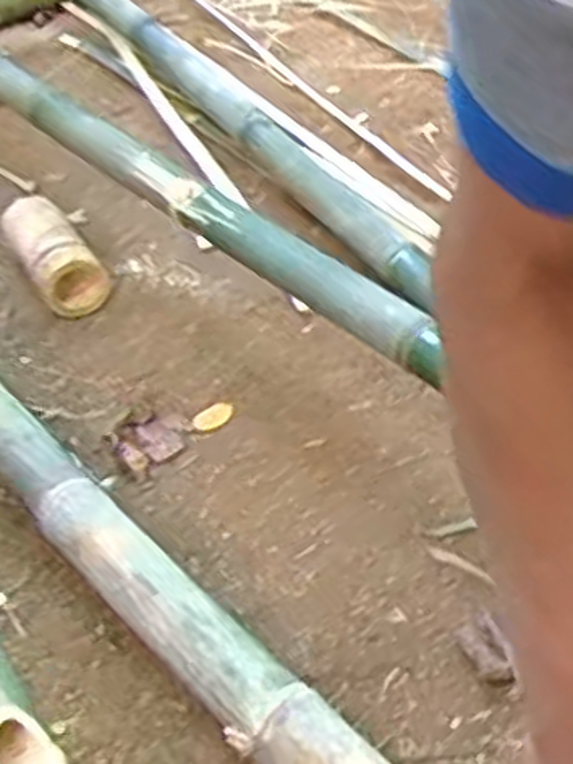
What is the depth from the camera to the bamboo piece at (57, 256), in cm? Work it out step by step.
Edge pixels: (14, 201), (96, 311)
Actual size parallel to the image plane ≈ 22.9 cm
Size in pixels = √((96 − 14)² + (311 − 201)²) = 137 px
Focal length ≈ 1040 px
Distance = focal length × actual size ÷ size in pixels = 1040 × 22.9 ÷ 137 = 173.8 cm
